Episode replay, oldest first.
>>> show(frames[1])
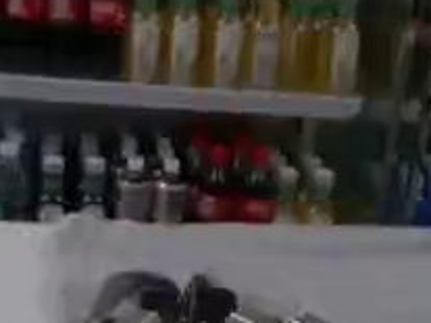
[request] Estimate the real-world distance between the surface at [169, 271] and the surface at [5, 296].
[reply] Looks like 0.10 m.
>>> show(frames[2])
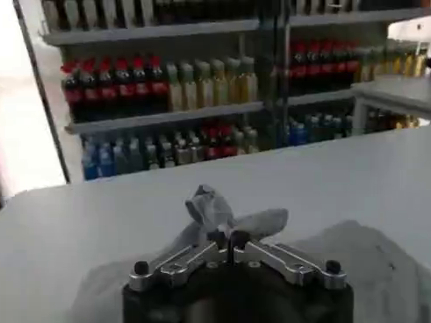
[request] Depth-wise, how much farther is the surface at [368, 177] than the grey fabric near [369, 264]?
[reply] 0.21 m.
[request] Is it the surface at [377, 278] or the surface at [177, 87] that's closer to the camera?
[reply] The surface at [377, 278] is closer to the camera.
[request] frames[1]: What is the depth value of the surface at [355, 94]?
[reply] Its depth is about 1.28 m.
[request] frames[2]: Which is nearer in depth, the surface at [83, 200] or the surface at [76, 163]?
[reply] The surface at [83, 200] is nearer.
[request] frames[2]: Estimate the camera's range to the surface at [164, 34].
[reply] Approximately 1.21 m.
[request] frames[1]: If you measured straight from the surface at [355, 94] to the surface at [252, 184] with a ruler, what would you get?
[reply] Close to 0.25 m.
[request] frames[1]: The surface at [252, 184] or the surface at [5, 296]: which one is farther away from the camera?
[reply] The surface at [252, 184] is deeper.
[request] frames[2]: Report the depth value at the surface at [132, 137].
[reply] Around 1.45 m.
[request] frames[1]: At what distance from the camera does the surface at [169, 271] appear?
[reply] I'd estimate 0.40 m.
